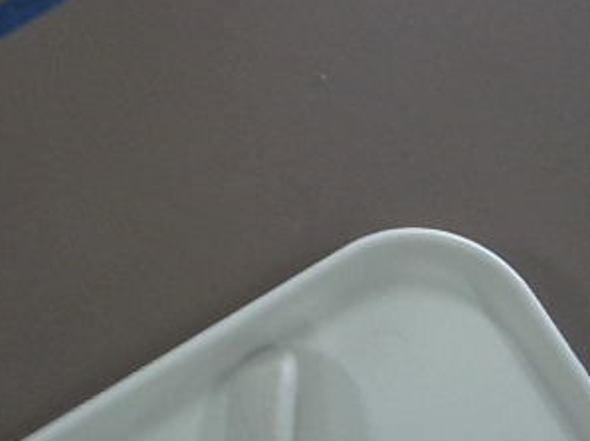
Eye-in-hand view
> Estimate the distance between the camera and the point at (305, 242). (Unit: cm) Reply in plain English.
The point at (305, 242) sits about 24.4cm away.
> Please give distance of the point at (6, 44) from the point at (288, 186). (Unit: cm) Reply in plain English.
Around 8.9cm.
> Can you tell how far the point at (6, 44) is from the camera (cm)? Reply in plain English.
26.0cm.
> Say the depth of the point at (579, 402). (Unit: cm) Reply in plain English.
Its depth is about 23.2cm.
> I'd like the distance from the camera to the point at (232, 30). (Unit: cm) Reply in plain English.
That's 25.9cm.
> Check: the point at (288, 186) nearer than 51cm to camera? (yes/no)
Yes
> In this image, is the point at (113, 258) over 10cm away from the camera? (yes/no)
Yes
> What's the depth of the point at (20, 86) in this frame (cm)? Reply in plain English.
The camera is 25.7cm from the point at (20, 86).
